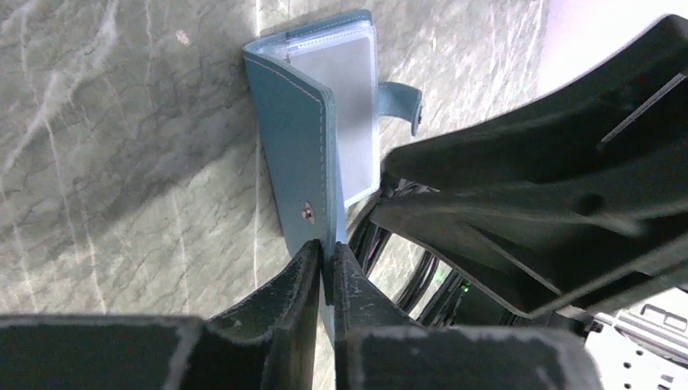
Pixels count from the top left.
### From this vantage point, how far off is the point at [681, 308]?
68.1 cm

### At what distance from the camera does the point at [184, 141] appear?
15.6 cm

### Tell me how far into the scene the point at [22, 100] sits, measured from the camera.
11.3 cm

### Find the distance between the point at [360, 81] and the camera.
20.8 cm

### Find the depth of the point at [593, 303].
15.4 cm

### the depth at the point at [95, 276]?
14.4 cm

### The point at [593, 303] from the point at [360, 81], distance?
14.6 cm

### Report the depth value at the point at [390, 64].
24.7 cm

